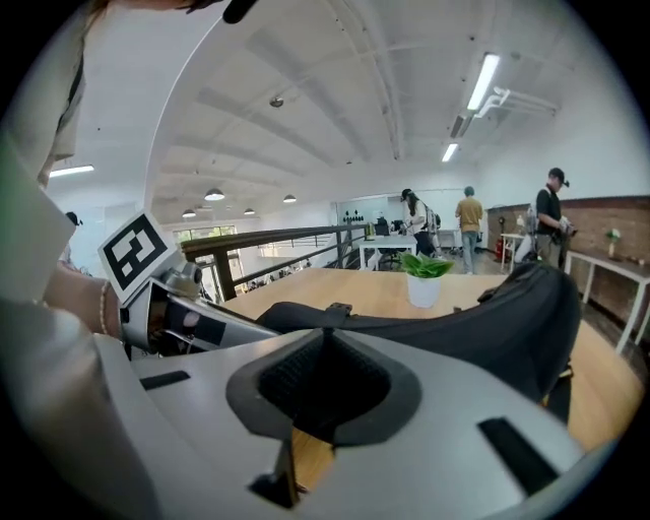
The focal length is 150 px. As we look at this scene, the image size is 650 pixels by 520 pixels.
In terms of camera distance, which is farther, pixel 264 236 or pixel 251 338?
pixel 264 236

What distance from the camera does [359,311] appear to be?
1.390ft

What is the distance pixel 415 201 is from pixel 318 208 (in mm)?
4459

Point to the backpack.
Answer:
(489, 326)

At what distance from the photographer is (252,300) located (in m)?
0.551

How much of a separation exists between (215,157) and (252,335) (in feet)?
17.466

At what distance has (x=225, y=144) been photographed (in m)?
3.086

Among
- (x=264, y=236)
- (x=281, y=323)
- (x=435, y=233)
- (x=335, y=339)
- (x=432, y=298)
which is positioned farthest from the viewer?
(x=435, y=233)

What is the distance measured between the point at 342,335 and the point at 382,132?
16.580 ft

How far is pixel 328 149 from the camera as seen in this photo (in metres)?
4.407

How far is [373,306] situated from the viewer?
1.454ft

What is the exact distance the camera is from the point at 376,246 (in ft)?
6.567

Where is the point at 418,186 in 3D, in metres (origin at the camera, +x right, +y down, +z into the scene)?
(3.212, -2.474, 4.617)

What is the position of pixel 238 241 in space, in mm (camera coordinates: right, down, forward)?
(-434, -78, 689)

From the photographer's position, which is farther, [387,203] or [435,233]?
[387,203]

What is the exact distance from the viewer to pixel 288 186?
20.894 ft

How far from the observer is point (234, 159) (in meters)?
3.749

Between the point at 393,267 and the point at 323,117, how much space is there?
389.3cm
